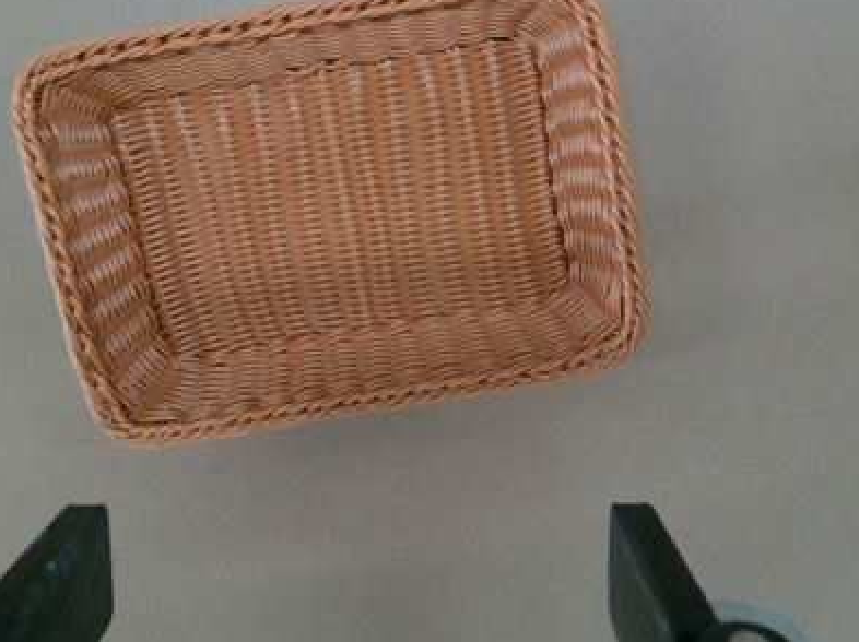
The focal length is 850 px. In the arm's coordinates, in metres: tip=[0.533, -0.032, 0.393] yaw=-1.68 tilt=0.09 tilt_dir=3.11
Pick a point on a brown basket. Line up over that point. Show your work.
Brown basket: at (313, 210)
Spot straight below the gripper: (395, 193)
Error right in the image ~ -0.052 m
Error up in the image ~ -0.011 m
Image right, in the arm's axes = (cos(yaw), sin(yaw)) = (cos(-1.68), sin(-1.68)) = (-0.109, -0.994)
Image up, in the arm's axes = (-sin(yaw), cos(yaw)) = (0.994, -0.109)
Move = error right * image right + error up * image up = -0.052 * (-0.109, -0.994) + (-0.011) * (0.994, -0.109) = (-0.005, 0.053) m
New position = tip + move = (0.533, -0.032) + (-0.005, 0.053) = (0.528, 0.021) m
Length of the move = sqrt((-0.005)**2 + 0.053**2) = 0.053 m
Lined up before moving (within 0.02 m)? 0.053 >= 0.02, so no
